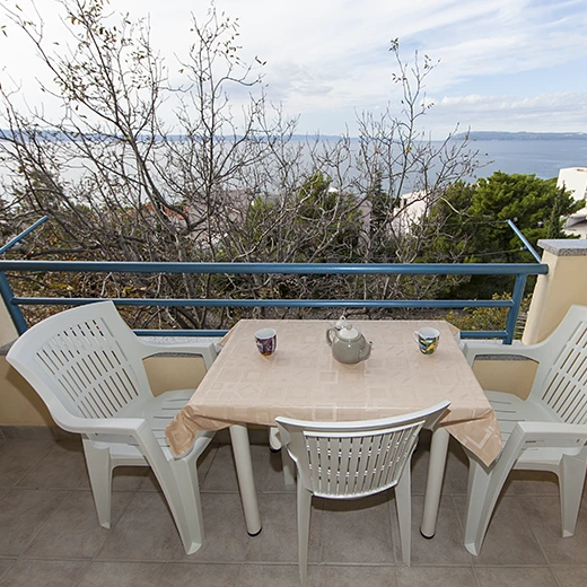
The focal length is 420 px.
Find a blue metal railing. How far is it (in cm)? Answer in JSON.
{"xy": [150, 266], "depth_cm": 138.5}
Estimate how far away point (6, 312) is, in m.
1.58
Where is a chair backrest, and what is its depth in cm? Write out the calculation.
Location: (353, 452)
Opposite edges: (295, 461), (446, 409)
Span in the image = √((446 - 295)² + (461 - 409)²) = 160 px
True span ≈ 37.0 cm
Depth = focal length × true span / span in the image = 420 × 37.0 / 160 = 97.1 cm
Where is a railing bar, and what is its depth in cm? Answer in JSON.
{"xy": [272, 268], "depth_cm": 139.3}
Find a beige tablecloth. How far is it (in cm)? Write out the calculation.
Location: (338, 383)
Opposite edges: (200, 383), (480, 387)
Span in the image = √((480 - 200)² + (387 - 383)²) = 280 px
True span ≈ 75.7 cm
Depth = focal length × true span / span in the image = 420 × 75.7 / 280 = 113.5 cm
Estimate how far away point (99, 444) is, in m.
1.23
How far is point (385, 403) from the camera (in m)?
1.06
